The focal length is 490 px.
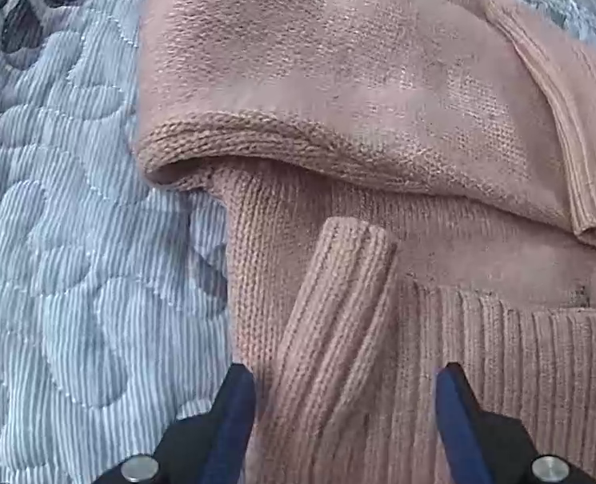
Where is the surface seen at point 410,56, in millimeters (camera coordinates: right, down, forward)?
(48, -82, 201)

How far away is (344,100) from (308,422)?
11.2 cm

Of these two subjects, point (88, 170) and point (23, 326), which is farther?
point (88, 170)

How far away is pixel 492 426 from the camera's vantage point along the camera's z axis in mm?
89

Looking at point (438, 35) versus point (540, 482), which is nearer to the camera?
point (540, 482)

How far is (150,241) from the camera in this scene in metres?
0.144

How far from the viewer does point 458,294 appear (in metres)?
0.157

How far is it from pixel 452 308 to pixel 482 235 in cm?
4.4

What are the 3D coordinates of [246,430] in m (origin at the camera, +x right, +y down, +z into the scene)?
(-0.012, 0.042, 0.105)

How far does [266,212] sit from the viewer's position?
0.147 meters

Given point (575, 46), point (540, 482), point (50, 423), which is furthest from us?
point (575, 46)

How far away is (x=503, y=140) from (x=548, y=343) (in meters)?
0.090

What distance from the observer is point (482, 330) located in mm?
151

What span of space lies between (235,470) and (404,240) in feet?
0.342

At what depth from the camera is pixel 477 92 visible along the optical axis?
20.9 centimetres

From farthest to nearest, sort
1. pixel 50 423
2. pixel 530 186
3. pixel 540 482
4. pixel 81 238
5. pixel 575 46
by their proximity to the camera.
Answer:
1. pixel 575 46
2. pixel 530 186
3. pixel 81 238
4. pixel 50 423
5. pixel 540 482

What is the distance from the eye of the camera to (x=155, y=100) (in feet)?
0.451

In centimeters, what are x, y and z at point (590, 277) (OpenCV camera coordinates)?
(13.2, 1.5, 19.5)

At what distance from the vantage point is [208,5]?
0.157 meters

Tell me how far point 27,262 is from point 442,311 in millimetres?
129

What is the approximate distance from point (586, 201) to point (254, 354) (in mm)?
153

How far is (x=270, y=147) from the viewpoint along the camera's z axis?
140 millimetres

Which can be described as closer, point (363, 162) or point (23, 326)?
point (23, 326)
